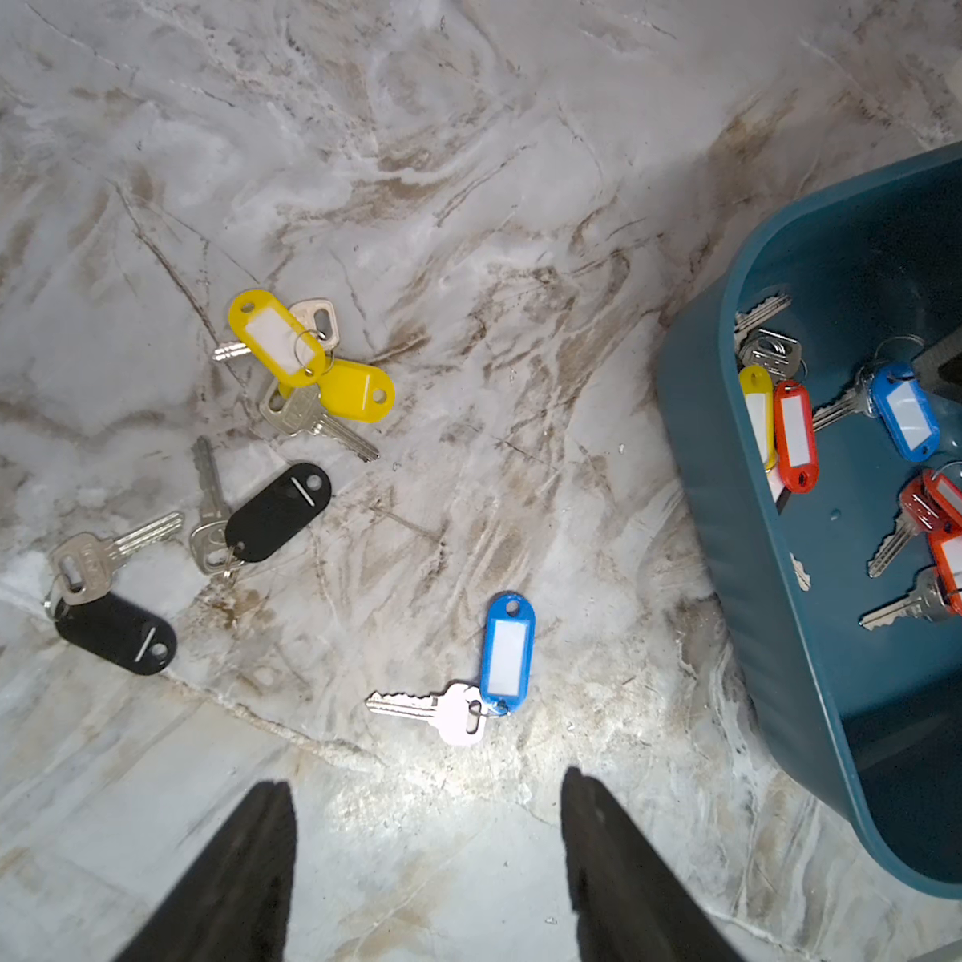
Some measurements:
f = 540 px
Along the gripper's pointing direction, would the black-tagged key at <282, 509> lie beyond a 0.24 metres advance? True or false?
Answer: false
Can you tell me the distance from the gripper's fingers to the yellow tag at <266, 325>?
Answer: approx. 0.184 metres
how much distance between gripper fingers and the silver key at <453, 713>
Answer: approx. 0.147 metres
Where does the black-tagged key at <282, 509> sit, left or right, with respect to the gripper?
Answer: left
